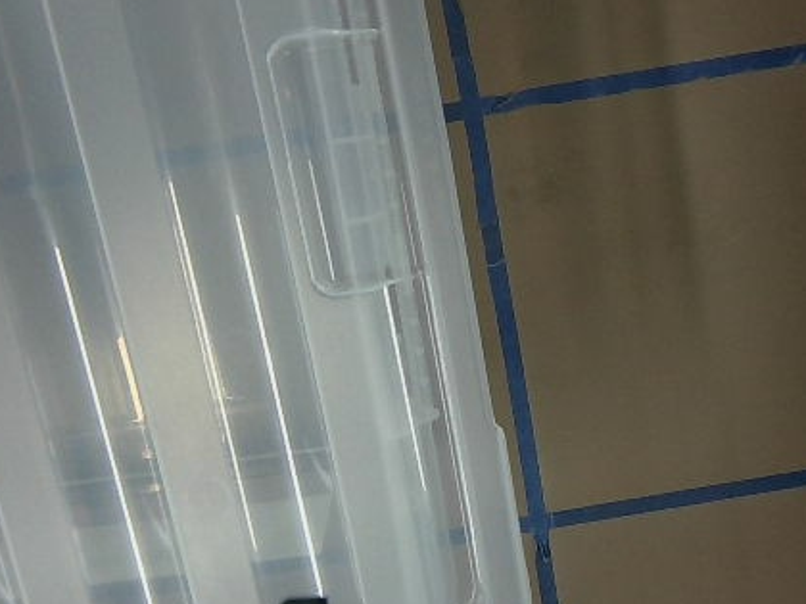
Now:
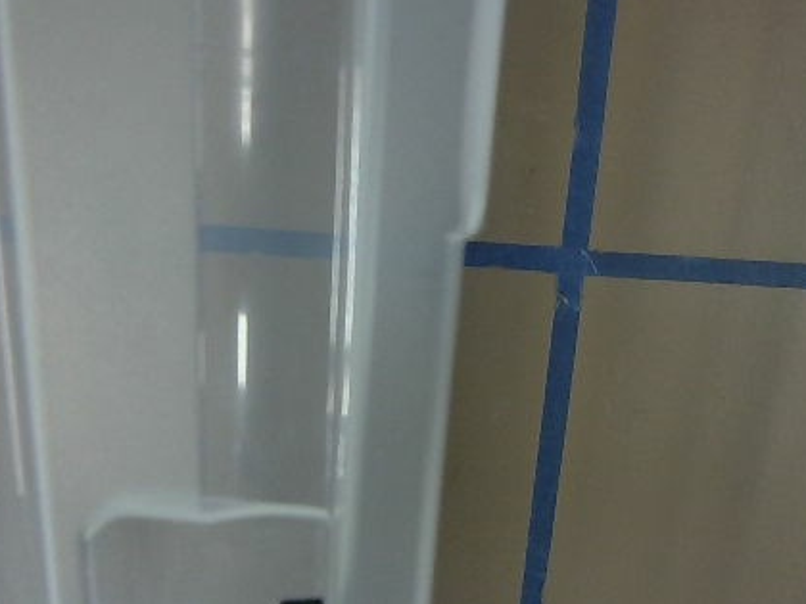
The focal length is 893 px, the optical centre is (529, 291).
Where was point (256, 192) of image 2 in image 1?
[700, 36]
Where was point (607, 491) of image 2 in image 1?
out of view
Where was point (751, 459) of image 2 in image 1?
out of view
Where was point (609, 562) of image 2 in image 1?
out of view
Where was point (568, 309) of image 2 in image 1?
out of view
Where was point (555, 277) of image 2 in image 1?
out of view
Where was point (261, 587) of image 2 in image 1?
[735, 344]
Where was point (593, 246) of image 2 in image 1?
out of view
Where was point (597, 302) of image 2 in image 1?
out of view
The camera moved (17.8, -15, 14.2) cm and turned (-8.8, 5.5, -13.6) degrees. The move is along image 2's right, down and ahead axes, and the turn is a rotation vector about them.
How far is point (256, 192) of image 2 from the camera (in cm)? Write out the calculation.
Match in image 1: (700, 36)
Lens distortion: small
With the camera's turn undone = (700, 36) rotated by (8.8, -5.5, 13.6) degrees = (693, -73)
Shift in x = 693 - 256 = 437 px
Pixels from centre = 693 - 529 = 164 px
Depth = (focal length * move right - pixels from centre * move ahead) / shift = (893 * 17.8 - 164 * 14.2) / 437 = (15895.4 - 2328.8) / 437 = 13566.6 / 437 = 31.0 cm
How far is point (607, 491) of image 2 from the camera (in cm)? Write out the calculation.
Match in image 1: out of view, so can't triangulate
Depth by eye: about 36.6 cm
